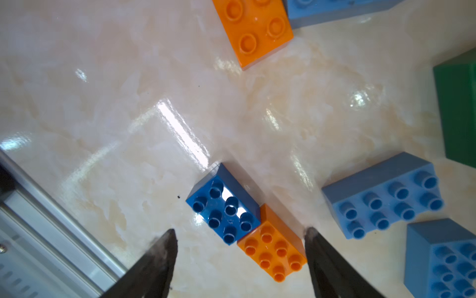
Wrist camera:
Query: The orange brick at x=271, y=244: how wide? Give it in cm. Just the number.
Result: 5
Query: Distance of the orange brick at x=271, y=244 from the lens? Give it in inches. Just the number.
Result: 5
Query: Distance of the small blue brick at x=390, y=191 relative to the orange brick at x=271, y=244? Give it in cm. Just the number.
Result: 9
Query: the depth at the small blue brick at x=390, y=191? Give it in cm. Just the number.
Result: 11
